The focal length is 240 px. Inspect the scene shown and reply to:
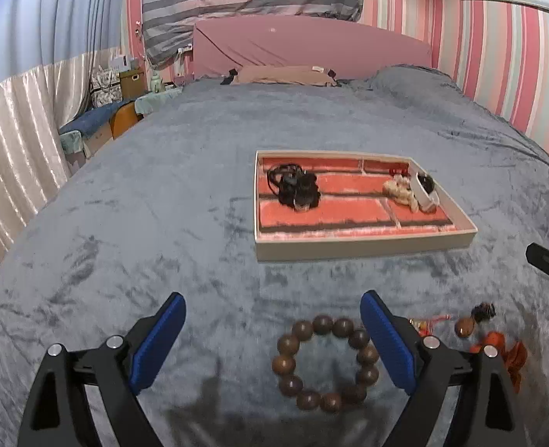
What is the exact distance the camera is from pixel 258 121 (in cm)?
67.2

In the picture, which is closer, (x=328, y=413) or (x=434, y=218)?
(x=328, y=413)

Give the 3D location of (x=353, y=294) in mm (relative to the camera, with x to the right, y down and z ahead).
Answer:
(83, 75, 234)

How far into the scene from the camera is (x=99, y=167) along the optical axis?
468mm

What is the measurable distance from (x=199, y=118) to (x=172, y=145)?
22.6 cm

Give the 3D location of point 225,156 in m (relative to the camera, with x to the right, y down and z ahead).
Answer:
(-0.104, -0.140, 0.482)

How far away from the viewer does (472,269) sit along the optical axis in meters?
0.250

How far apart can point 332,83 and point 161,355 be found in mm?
1666

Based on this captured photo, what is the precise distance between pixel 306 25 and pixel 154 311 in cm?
197.4

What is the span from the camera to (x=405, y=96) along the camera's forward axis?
105.5cm

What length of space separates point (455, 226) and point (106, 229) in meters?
0.559

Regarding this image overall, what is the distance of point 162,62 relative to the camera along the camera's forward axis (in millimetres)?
1520

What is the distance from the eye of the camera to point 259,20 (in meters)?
1.316

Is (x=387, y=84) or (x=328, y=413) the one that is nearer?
(x=328, y=413)

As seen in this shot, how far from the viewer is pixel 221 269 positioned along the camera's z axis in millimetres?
260

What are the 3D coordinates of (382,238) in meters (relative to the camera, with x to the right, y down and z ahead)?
(0.122, 0.017, 0.251)

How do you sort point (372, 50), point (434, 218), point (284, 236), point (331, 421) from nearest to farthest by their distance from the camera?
1. point (331, 421)
2. point (284, 236)
3. point (434, 218)
4. point (372, 50)

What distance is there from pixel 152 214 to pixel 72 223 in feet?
0.562

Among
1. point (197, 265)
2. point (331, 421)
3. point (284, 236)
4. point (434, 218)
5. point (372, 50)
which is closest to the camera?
point (331, 421)

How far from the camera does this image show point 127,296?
221mm

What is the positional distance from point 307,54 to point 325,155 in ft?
5.052

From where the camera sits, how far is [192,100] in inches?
37.77

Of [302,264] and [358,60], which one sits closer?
[302,264]
